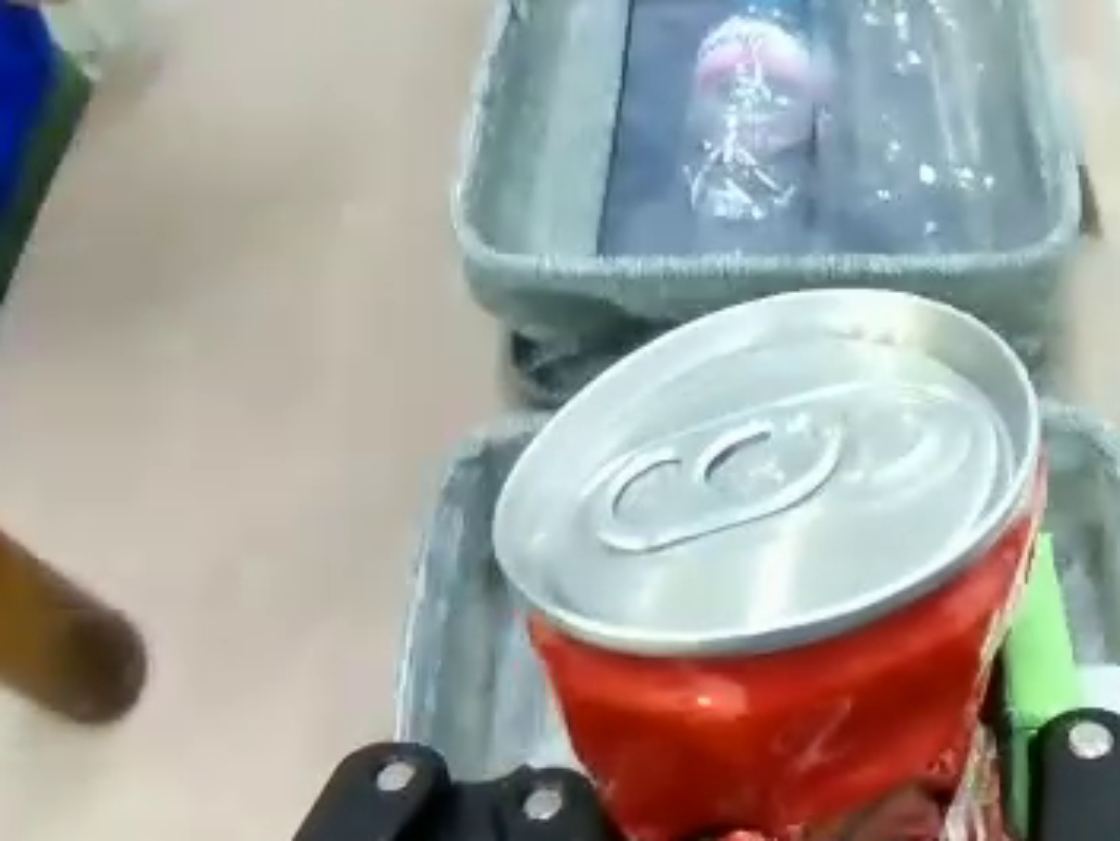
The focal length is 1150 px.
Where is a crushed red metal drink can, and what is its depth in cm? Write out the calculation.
Position in the image: (766, 541)
Edges: (544, 658), (991, 658)
Size in the image = 991 - 544 = 447 px
Real size ~ 4.1 cm
Depth = focal length * real size / size in the image = 1150 * 4.1 / 447 = 10.5 cm
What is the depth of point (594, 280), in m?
0.38
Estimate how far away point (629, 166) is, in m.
0.53
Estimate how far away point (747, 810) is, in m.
0.10
